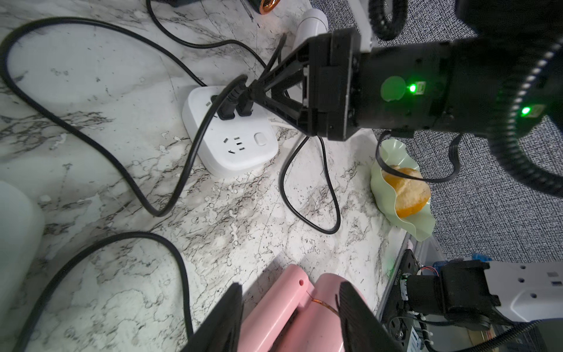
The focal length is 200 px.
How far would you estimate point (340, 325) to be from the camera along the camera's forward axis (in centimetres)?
19.2

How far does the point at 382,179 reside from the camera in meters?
0.377

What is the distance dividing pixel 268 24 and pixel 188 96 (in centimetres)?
27.5

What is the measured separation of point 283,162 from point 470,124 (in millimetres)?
210

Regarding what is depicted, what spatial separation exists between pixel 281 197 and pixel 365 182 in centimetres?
24.7

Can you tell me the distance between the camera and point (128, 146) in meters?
0.177

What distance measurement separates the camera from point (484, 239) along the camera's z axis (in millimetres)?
546

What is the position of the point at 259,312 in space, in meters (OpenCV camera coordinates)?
(-0.026, 0.118, 0.186)

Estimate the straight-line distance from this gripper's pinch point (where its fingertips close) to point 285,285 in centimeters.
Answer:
12.3

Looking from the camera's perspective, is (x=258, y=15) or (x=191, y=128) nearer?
(x=191, y=128)

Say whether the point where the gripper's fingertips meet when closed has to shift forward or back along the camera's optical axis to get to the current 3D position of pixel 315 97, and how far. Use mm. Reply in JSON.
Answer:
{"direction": "forward", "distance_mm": 42}

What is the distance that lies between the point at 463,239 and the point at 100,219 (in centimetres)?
79.7

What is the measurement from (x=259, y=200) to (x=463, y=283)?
340mm

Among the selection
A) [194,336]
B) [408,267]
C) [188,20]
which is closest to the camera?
[194,336]

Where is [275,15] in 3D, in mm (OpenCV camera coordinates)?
(-24, -315, 404)

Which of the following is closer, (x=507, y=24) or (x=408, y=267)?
(x=507, y=24)

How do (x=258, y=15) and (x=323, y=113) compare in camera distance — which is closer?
(x=323, y=113)

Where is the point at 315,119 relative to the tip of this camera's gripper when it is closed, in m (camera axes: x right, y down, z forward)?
(0.021, -0.092, 0.050)

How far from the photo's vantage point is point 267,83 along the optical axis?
183 millimetres

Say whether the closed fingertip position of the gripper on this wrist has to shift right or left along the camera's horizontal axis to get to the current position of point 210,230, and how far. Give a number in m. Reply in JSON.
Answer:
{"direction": "left", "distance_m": 0.079}

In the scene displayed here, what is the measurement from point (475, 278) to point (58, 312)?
471 millimetres

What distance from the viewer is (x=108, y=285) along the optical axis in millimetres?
144

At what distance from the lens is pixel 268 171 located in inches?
10.68

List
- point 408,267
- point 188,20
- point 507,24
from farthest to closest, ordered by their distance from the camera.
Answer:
1. point 408,267
2. point 188,20
3. point 507,24

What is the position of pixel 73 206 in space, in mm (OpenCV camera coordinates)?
(-157, 19, 144)

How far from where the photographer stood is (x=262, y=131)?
248 millimetres

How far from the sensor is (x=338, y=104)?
0.129 m
